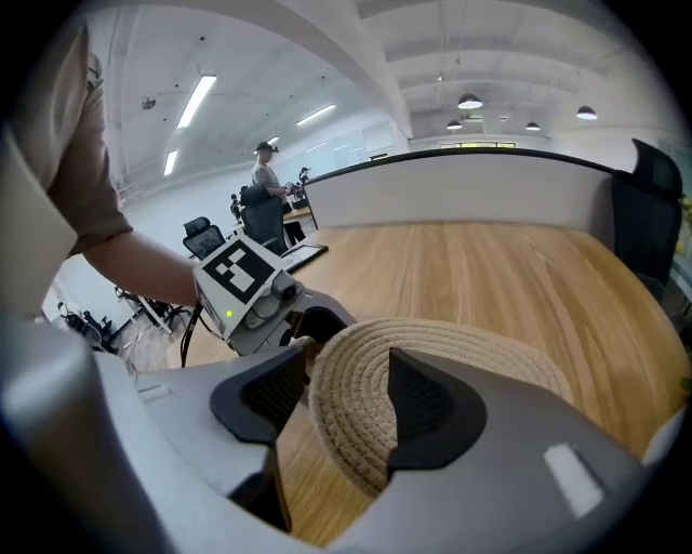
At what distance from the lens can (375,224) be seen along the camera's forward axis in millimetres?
683

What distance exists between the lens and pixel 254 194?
1.203m

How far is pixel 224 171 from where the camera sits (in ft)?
14.248

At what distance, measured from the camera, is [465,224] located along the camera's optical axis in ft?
1.581

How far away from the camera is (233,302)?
13.1 centimetres

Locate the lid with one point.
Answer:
(358,381)

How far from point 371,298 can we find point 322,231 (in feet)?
1.886

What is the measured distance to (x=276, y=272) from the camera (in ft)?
0.579

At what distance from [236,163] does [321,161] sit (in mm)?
3133

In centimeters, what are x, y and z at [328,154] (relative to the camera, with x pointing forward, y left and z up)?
(474.4, 53.4, 389.4)

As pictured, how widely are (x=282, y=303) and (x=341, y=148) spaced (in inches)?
230.32

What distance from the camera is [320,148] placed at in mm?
4712

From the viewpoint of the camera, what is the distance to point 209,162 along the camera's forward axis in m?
3.790

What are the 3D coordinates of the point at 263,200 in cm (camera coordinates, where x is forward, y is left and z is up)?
(124.2, 68.7, 59.9)

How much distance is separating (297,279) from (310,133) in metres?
6.255

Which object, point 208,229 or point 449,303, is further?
point 208,229

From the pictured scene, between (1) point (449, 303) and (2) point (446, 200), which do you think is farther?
(2) point (446, 200)

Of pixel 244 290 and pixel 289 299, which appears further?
pixel 289 299
